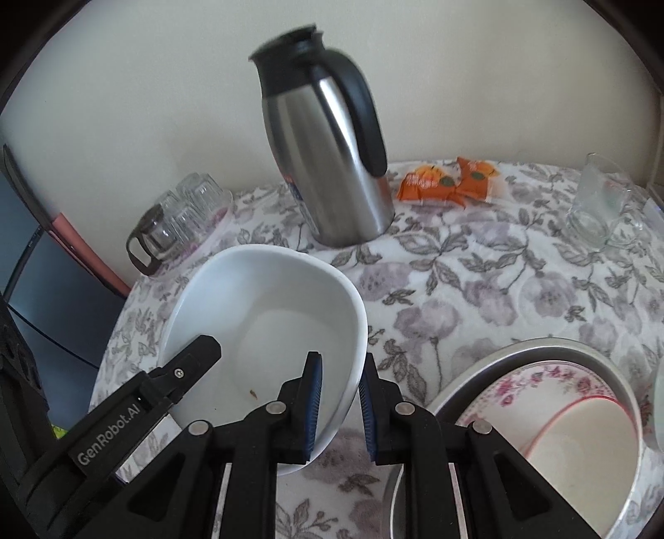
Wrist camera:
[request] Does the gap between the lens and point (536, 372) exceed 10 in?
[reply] no
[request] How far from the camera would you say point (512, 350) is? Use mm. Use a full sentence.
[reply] The distance between the lens and point (512, 350) is 156 mm.
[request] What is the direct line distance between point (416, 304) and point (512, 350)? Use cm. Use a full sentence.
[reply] Measured in 3D, the distance from point (416, 304) to point (512, 350) is 12.0 cm.
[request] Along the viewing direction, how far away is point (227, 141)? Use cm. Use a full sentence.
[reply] From the viewpoint of this photo, point (227, 141) is 44.6 cm away.
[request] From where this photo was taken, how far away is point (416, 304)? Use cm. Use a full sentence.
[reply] Point (416, 304) appears at a camera distance of 26.2 cm.
